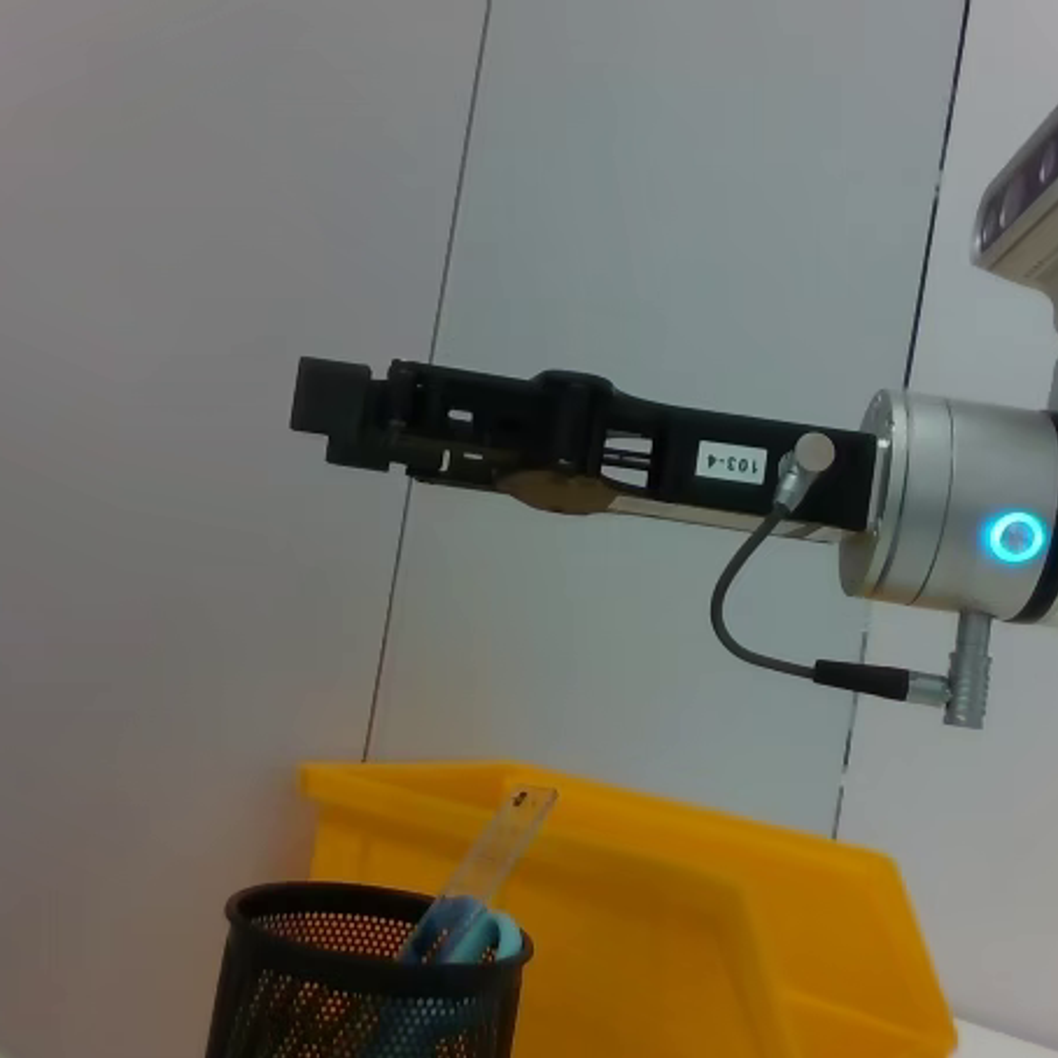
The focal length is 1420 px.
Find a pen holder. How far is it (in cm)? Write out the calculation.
Location: (325, 1031)
Opposite edges: (215, 1000), (518, 1000)
Span in the image = 518 - 215 = 303 px
Real span: about 7.7 cm
Distance from the camera = focal length * real span / span in the image = 1420 * 7.7 / 303 = 36.1 cm
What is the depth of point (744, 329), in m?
0.766
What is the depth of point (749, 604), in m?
0.802
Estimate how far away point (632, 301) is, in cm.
68.9
